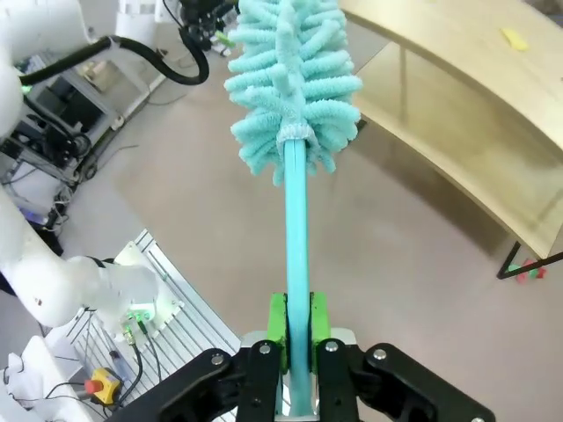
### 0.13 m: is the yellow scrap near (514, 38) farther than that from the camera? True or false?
true

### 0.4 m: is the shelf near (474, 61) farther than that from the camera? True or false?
false

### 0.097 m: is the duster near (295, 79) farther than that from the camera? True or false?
true

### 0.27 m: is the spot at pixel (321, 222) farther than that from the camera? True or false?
true

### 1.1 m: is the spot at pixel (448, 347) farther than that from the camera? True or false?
false

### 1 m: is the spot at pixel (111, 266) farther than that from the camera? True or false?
false

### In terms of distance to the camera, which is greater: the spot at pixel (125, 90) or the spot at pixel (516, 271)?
the spot at pixel (125, 90)

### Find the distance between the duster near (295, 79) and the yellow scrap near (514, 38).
0.290 m

